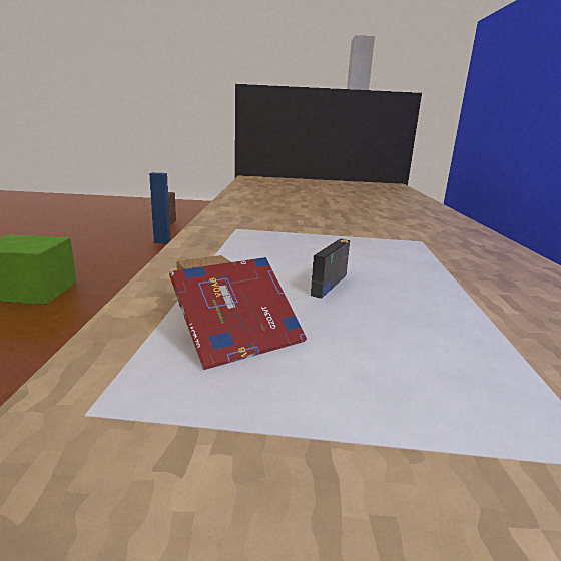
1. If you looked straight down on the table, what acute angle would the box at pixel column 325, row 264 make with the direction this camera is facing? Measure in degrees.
About 26 deg.
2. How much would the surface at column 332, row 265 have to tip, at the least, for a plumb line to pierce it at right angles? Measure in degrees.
About 90 deg.
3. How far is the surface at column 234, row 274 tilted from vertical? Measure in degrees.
About 54 deg.
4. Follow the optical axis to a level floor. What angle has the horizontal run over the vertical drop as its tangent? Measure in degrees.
About 69 deg.
